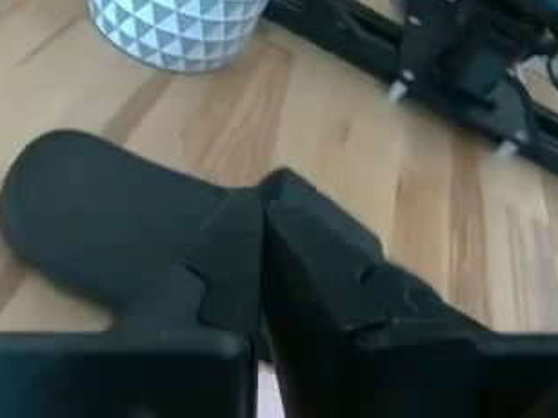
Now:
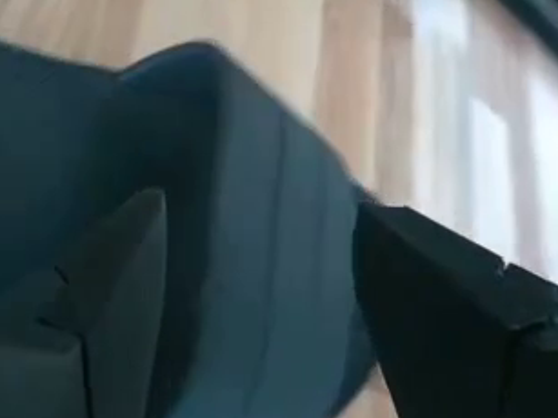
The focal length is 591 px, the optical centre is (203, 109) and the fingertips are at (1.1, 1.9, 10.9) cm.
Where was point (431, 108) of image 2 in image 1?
[507, 258]
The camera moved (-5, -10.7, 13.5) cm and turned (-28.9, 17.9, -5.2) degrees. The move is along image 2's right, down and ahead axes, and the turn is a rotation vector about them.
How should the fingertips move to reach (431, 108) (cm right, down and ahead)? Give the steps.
In image 1: (507, 258)
Lens distortion: small
Without the rotation = (507, 258) rotated by (28.9, -17.9, 5.2) degrees = (297, -32)
Shift in y = -32 - 108 = -140 px
Pixels from centre = -32 - 109 = -141 px
Depth = (focal length * move down - pixels from centre * move ahead) / shift = (591 * (-10.7) - (-141) * 13.5) / (-140) = (-6323.7 - (-1903.5)) / (-140) = -4420.2 / (-140) = 31.6 cm
Right of the camera = (x - centre x) * depth / focal length = (431 - 203) * 31.6 / 591 = 12.2 cm
Down from the camera = (y - centre y) * depth / focal length = (108 - 109) * 31.6 / 591 = -0.1 cm
Offset = (right, down, depth) - fingertips = (12.2, -0.1, 31.6) - (1.1, 1.9, 10.9) = (11.1, -2.0, 20.7) cm
If I closed now, would that point be between the fingertips? no
